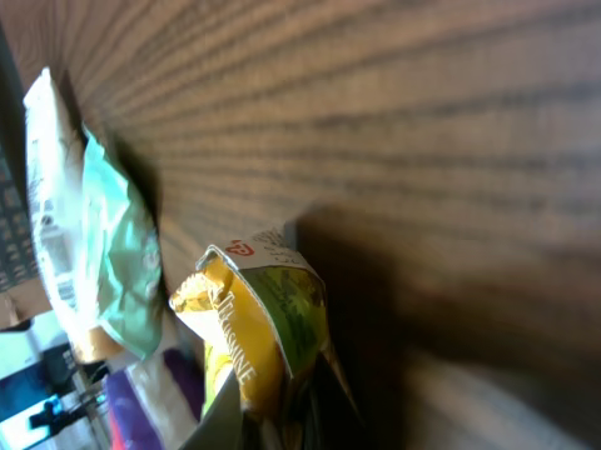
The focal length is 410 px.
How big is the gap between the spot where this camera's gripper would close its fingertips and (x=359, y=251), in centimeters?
3.4

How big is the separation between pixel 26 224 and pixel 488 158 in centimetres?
60.1

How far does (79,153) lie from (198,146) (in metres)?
0.179

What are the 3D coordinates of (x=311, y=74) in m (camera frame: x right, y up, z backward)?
(0.002, 0.034, -0.091)

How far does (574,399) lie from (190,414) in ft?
0.644

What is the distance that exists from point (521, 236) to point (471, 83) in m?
0.026

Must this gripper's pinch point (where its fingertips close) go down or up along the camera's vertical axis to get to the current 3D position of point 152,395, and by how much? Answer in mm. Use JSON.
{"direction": "down", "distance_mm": 59}

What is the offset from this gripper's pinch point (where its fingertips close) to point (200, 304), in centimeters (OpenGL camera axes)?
(-2.0, 1.5, -0.4)

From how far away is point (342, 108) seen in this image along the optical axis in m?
0.087

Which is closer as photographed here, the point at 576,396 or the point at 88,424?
the point at 576,396

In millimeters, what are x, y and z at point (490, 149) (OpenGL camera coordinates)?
(30, 12, -66)

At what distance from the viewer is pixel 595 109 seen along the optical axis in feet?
0.177

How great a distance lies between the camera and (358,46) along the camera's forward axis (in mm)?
79

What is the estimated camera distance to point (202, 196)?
0.159 m

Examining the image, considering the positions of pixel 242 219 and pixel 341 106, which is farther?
pixel 242 219

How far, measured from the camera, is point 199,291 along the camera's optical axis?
97 mm

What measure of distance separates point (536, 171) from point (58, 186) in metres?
0.295

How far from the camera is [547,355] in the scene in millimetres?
70

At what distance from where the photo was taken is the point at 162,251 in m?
0.227

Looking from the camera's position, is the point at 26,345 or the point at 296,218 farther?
the point at 26,345

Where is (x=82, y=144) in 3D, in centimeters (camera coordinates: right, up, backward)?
(-15.8, 5.8, -28.5)

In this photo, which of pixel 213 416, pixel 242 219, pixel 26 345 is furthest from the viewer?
pixel 26 345

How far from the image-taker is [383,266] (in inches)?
3.68

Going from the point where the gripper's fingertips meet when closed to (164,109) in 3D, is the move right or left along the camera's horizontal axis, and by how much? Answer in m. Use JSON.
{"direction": "left", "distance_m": 0.050}

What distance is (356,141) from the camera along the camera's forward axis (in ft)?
0.287

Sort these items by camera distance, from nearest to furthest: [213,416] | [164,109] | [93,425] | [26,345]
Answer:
[213,416] < [164,109] < [93,425] < [26,345]

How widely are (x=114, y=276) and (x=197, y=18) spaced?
15.3cm
